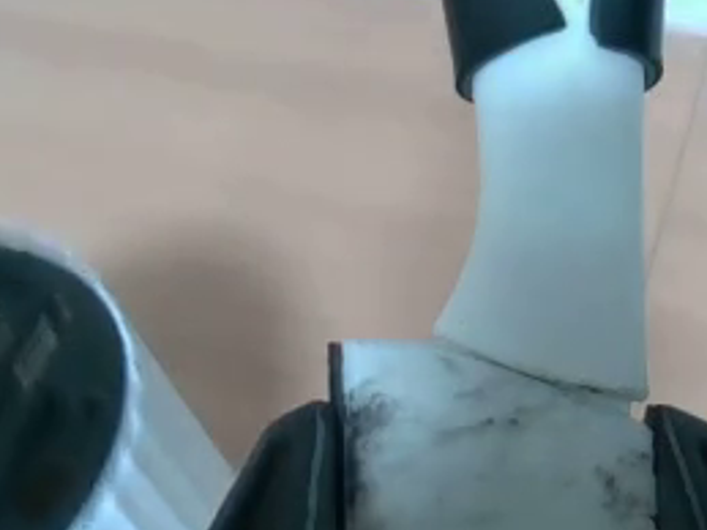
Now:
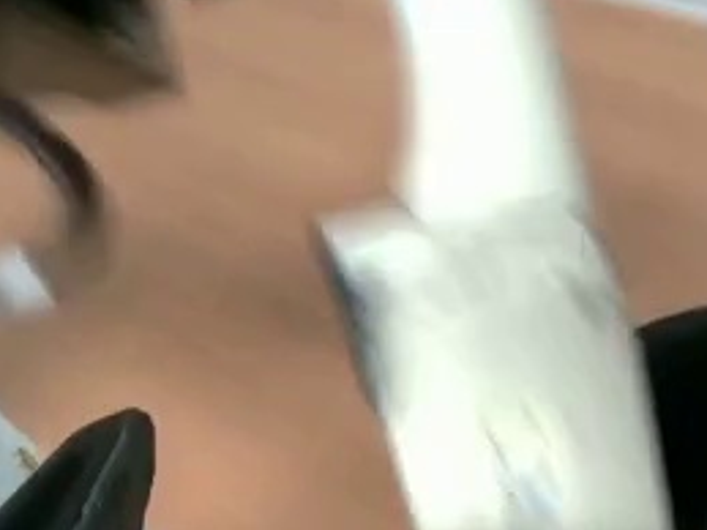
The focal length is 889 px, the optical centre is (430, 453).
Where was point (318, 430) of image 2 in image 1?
out of view
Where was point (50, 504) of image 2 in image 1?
on the gripper
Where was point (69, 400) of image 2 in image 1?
out of view
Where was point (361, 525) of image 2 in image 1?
out of view
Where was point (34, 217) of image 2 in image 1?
out of view
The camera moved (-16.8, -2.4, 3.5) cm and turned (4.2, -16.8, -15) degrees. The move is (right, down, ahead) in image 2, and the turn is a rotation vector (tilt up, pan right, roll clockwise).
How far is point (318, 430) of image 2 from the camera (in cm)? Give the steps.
In image 1: out of view, so can't triangulate
Depth ≈ 56.6 cm
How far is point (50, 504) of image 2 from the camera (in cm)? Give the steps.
In image 1: it moves with the camera, so can't triangulate
Depth ≈ 9.8 cm
